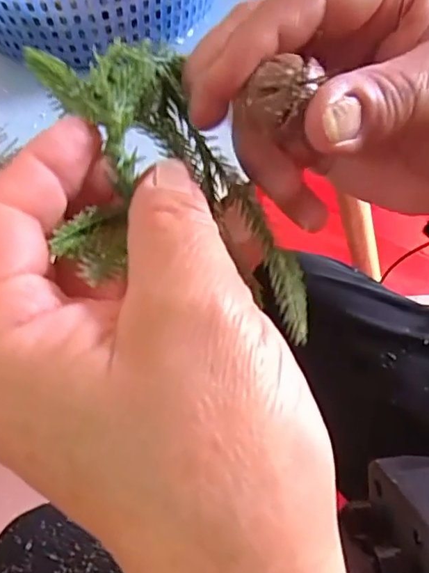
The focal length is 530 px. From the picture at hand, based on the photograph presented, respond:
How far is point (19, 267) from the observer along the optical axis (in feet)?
0.382

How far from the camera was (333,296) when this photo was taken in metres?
0.505

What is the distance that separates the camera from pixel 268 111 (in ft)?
0.493

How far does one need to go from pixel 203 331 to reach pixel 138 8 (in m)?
0.353

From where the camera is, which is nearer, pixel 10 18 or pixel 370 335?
pixel 10 18

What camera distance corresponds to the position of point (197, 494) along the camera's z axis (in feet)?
0.309

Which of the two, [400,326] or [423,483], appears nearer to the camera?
[423,483]

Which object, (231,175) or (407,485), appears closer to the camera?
(407,485)

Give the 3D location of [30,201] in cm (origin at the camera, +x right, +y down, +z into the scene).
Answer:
(-4.6, -2.1, 13.0)

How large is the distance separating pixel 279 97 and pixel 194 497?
106 mm

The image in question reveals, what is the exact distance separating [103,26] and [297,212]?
27.0 centimetres

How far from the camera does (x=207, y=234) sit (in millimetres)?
121

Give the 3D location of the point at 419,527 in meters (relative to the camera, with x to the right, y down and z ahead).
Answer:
(0.047, 0.056, 0.128)

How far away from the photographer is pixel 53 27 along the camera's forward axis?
0.378 metres

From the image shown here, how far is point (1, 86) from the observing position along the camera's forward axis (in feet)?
1.372

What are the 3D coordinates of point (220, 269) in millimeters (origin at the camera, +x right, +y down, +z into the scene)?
(1, -4, 112)

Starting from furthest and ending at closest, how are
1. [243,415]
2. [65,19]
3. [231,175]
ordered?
[65,19]
[231,175]
[243,415]

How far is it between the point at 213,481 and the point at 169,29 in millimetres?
398

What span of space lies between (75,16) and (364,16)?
0.272 meters

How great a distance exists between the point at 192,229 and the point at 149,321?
0.026 m

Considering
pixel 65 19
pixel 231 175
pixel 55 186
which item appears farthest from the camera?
pixel 65 19

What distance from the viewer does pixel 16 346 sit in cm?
10.5

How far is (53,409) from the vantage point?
9.8 cm
